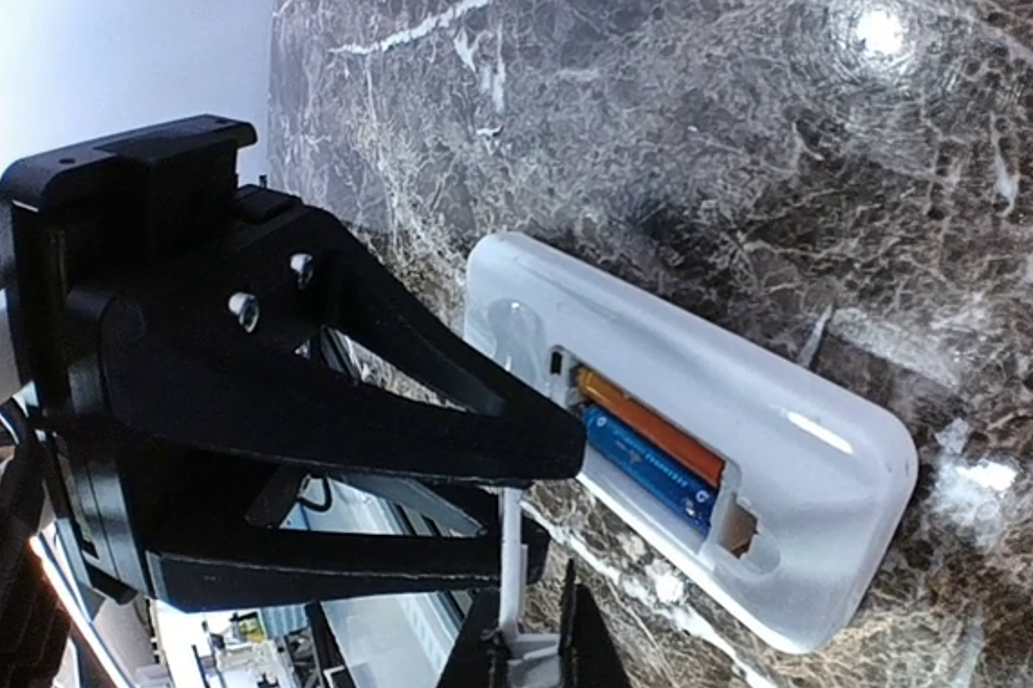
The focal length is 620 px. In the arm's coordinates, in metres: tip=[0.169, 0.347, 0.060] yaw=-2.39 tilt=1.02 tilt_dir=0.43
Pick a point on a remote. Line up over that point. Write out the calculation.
Remote: at (818, 495)
Spot straight below the gripper: (667, 552)
Gap right in the picture ≈ 0.028 m
Gap up in the picture ≈ 0.023 m
Picture right, in the arm's axes = (cos(yaw), sin(yaw)) = (cos(-2.39), sin(-2.39)) = (-0.731, -0.683)
Picture up, in the arm's axes = (-sin(yaw), cos(yaw)) = (0.683, -0.731)
Move = gap right × picture right + gap up × picture up = 0.028 × (-0.731, -0.683) + 0.023 × (0.683, -0.731) = (-0.005, -0.036) m
New position = tip + move = (0.169, 0.347) + (-0.005, -0.036) = (0.164, 0.311) m
Length of the move = √((-0.005)² + (-0.036)²) = 0.036 m
Already lined up (within 0.02 m)? 0.036 ≥ 0.02, so no
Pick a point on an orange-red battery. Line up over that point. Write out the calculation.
Orange-red battery: at (647, 428)
Spot straight below the gripper: (667, 552)
Gap right in the picture ≈ -0.010 m
Gap up in the picture ≈ 0.022 m
Picture right, in the arm's axes = (cos(yaw), sin(yaw)) = (cos(-2.39), sin(-2.39)) = (-0.731, -0.683)
Picture up, in the arm's axes = (-sin(yaw), cos(yaw)) = (0.683, -0.731)
Move = gap right × picture right + gap up × picture up = -0.010 × (-0.731, -0.683) + 0.022 × (0.683, -0.731) = (0.022, -0.009) m
New position = tip + move = (0.169, 0.347) + (0.022, -0.009) = (0.191, 0.338) m
Length of the move = √(0.022² + (-0.009)²) = 0.024 m
Already lined up (within 0.02 m)? 0.024 ≥ 0.02, so no
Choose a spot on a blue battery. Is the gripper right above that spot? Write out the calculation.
Blue battery: at (654, 475)
Spot straight below the gripper: (667, 552)
Gap right in the picture ≈ -0.007 m
Gap up in the picture ≈ 0.013 m
Picture right, in the arm's axes = (cos(yaw), sin(yaw)) = (cos(-2.39), sin(-2.39)) = (-0.731, -0.683)
Picture up, in the arm's axes = (-sin(yaw), cos(yaw)) = (0.683, -0.731)
Move = gap right × picture right + gap up × picture up = -0.007 × (-0.731, -0.683) + 0.013 × (0.683, -0.731) = (0.014, -0.005) m
New position = tip + move = (0.169, 0.347) + (0.014, -0.005) = (0.183, 0.342) m
Length of the move = √(0.014² + (-0.005)²) = 0.015 m
Lined up (within 0.02 m)? 0.015 < 0.02, so yes
